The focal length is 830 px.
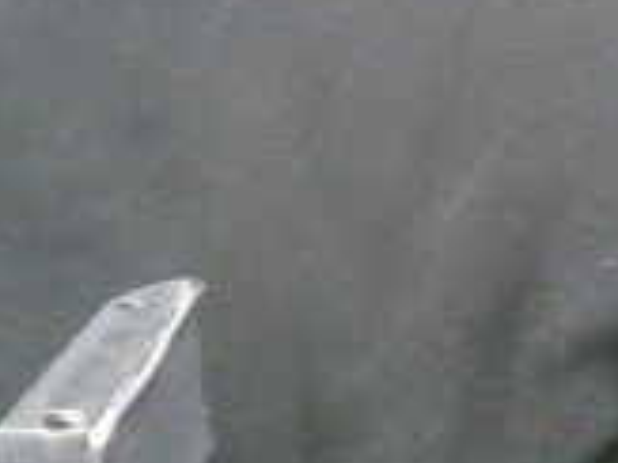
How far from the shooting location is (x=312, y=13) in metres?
0.174

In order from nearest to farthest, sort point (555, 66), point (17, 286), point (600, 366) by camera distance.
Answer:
point (600, 366) < point (17, 286) < point (555, 66)

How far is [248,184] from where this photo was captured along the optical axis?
149 mm

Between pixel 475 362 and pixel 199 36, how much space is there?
0.095 meters

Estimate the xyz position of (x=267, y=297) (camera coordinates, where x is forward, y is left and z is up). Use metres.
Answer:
(0.127, 0.006, -0.010)

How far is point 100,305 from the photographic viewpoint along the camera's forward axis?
13.1cm

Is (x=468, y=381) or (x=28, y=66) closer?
(x=468, y=381)

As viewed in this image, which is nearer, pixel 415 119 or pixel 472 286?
pixel 472 286

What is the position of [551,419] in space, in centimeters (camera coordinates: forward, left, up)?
(10.3, -3.1, -2.4)

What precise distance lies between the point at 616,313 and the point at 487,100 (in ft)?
0.191

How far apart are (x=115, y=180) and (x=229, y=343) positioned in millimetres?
44

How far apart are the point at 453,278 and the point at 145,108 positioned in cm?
7.3

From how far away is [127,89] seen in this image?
0.167 meters

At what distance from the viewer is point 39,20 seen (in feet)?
0.590

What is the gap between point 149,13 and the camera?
178 mm

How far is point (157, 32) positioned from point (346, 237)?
64mm

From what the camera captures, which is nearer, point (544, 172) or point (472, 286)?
point (472, 286)

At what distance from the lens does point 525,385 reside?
10.8 centimetres

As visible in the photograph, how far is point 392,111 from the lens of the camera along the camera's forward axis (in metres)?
0.158

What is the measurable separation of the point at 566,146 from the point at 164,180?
0.073 m

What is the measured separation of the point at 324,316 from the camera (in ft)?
0.403

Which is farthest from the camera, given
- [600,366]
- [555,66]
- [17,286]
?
[555,66]

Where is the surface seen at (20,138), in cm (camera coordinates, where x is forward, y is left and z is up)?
(16.0, 5.4, 1.7)
